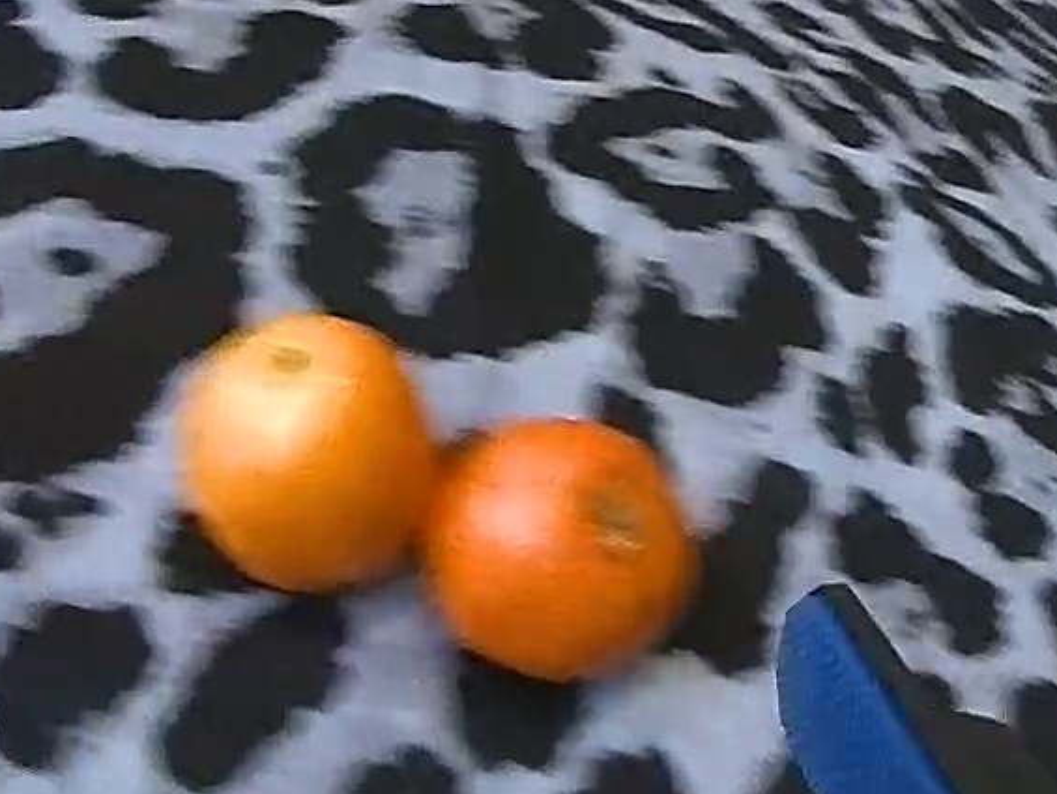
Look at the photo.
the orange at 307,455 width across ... 3.5 cm.
